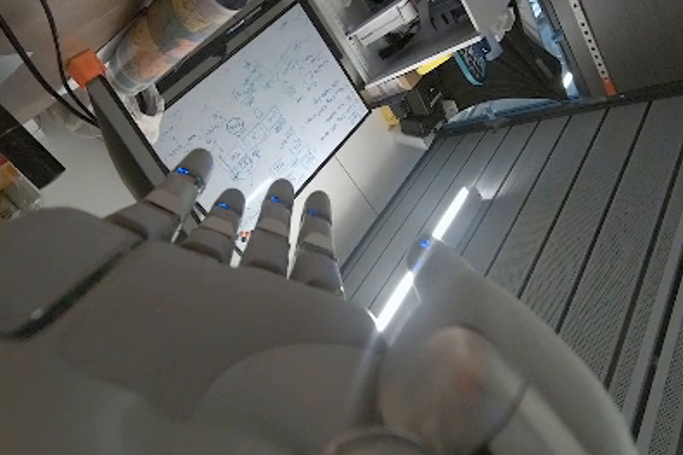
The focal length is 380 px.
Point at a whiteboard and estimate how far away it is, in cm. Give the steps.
Position in the image: (272, 111)
Opposite edges: (218, 68), (308, 178)
Span in pixels = √((308 − 218)² + (178 − 68)²) = 142 px
Actual span ≈ 72.4 cm
Depth = focal length × actual span / span in pixels = 380 × 72.4 / 142 = 193.7 cm
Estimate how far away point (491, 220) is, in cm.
204.2
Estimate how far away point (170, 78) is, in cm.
180.5
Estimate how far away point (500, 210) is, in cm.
206.1
